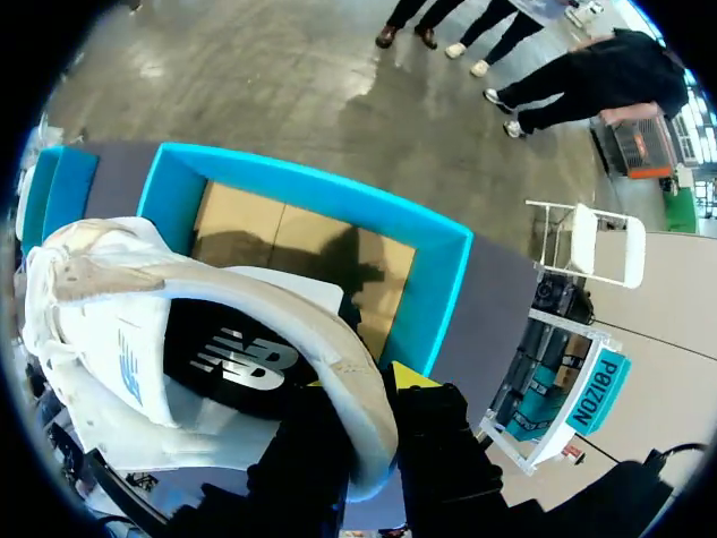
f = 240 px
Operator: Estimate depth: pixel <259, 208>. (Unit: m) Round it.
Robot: 0.33 m, roughly.
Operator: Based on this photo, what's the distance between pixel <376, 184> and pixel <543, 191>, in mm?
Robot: Straight line: 1289 mm.
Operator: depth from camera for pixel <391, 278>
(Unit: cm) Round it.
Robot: Depth: 37 cm.
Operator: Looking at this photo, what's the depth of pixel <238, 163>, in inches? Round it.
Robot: Around 8 in.
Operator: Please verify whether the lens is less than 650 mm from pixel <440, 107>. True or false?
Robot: False.
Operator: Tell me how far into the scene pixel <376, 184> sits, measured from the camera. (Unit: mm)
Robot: I'd say 1135 mm.
